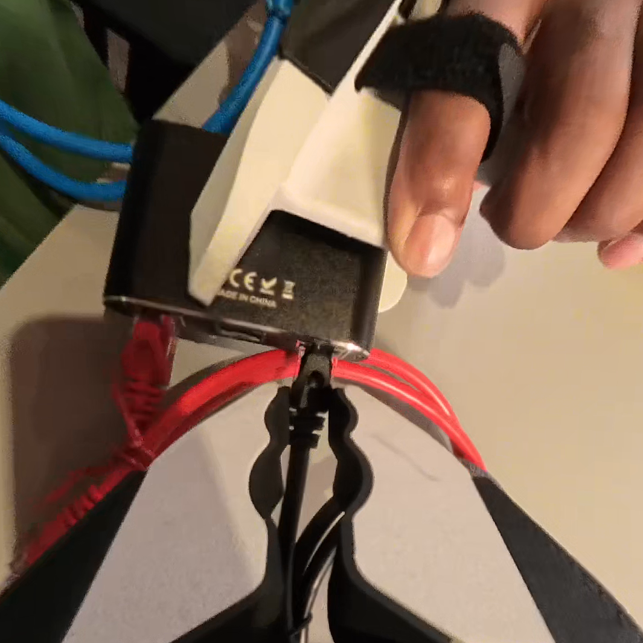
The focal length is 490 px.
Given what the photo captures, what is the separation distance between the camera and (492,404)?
9.03 inches

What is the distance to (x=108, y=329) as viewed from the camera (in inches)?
6.90

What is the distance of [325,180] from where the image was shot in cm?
12.9

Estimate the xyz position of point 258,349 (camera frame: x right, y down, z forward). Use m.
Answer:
(-0.023, 0.012, 0.177)

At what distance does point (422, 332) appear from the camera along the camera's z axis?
0.749 ft

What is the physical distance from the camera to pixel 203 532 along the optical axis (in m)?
0.076

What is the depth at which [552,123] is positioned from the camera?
136 millimetres

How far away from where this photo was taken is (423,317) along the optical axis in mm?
231

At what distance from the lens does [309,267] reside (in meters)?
0.139

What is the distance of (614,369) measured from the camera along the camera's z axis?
0.269 meters

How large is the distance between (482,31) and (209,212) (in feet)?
0.243

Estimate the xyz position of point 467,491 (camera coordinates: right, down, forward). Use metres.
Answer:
(0.027, 0.032, 0.086)

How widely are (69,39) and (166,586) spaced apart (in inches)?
9.95

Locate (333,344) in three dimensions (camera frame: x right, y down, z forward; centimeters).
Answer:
(0.3, 0.8, 13.5)

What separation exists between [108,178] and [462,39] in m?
0.140
